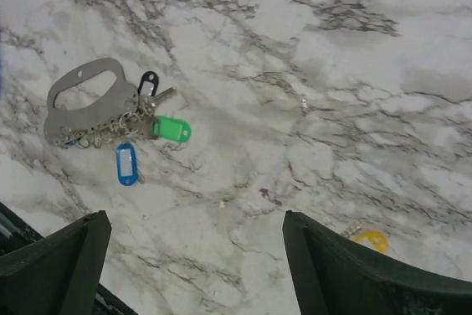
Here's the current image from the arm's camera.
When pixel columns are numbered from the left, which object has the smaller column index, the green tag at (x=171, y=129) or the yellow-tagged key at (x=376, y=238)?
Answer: the green tag
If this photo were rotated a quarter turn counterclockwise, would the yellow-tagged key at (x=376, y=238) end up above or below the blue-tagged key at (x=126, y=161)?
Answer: above
